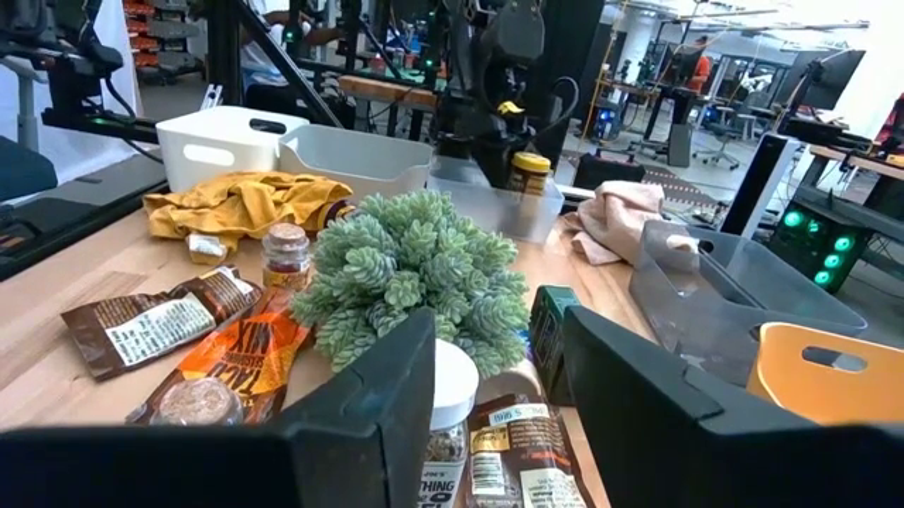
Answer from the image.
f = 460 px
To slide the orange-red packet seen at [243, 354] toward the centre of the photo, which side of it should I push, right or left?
left
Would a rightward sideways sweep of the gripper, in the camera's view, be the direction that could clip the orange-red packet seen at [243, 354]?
no
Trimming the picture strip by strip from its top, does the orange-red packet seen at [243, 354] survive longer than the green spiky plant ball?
yes
